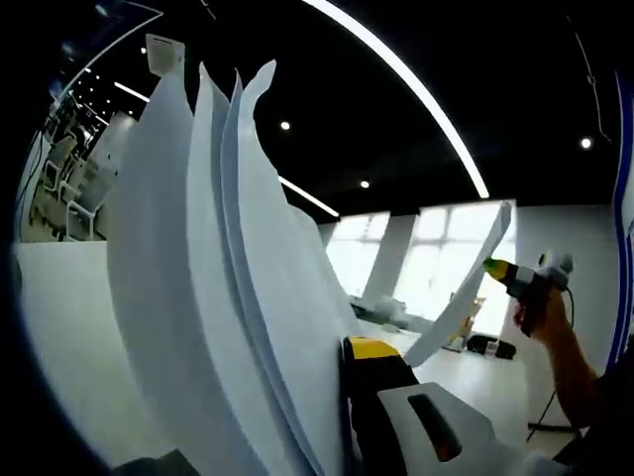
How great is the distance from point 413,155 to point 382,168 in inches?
24.50

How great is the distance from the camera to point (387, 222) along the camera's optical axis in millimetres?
3933

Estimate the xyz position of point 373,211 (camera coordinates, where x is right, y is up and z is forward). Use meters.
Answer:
(0.821, 0.589, 4.457)

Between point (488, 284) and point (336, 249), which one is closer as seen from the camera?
point (488, 284)

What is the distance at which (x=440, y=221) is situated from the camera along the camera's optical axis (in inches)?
118.66

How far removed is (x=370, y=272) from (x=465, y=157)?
252.3cm

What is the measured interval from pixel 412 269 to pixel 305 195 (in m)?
2.772

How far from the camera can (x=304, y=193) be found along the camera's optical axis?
4.518 m

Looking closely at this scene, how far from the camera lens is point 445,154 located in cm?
232.6

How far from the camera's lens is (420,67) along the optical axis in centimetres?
139.5

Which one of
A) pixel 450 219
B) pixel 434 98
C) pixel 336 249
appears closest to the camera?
pixel 434 98

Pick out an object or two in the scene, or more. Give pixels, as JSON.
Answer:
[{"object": "single white sheet", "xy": [462, 297]}]

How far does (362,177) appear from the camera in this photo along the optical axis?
3587 mm

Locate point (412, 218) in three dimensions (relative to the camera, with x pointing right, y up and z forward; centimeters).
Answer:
(133.7, 35.4, 347.6)

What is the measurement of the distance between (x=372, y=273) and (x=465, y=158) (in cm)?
245.2

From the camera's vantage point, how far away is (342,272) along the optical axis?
14.230ft

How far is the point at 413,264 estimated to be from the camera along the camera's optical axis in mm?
3088

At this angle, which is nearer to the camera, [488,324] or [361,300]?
[488,324]
